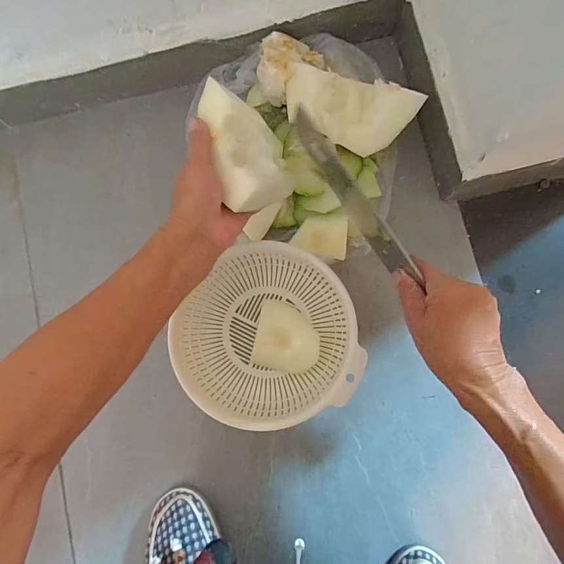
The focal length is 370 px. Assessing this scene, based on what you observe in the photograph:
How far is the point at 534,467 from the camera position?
274 millimetres

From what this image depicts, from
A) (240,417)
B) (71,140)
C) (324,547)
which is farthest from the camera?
(71,140)

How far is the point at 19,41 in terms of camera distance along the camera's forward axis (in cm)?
43.1

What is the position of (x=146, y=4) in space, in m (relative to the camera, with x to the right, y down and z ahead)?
(-0.159, -0.326, 0.433)

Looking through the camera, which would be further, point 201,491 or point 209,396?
point 201,491

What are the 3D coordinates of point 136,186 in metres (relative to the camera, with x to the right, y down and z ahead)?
(-0.210, -0.138, 0.532)

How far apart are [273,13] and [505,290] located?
1.566ft

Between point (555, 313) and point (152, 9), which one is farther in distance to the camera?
point (555, 313)

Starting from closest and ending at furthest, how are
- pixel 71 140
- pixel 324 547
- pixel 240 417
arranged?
pixel 240 417
pixel 324 547
pixel 71 140

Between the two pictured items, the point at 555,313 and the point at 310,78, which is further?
the point at 555,313

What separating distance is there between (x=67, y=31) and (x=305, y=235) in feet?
1.225

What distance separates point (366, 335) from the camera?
49.1 cm

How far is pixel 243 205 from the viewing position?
0.358 m

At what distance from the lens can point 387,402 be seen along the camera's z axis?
48.1 centimetres

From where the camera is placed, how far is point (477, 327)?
302 millimetres

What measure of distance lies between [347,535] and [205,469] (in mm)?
199

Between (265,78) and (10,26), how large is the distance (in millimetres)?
292

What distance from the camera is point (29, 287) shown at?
0.515 m

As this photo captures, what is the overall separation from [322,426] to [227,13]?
1.766ft

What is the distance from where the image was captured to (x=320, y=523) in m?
0.468

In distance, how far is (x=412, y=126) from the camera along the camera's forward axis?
520 millimetres

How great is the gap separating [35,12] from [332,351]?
0.522 m

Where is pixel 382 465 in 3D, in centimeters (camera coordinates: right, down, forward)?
(12.9, 23.6, 47.3)
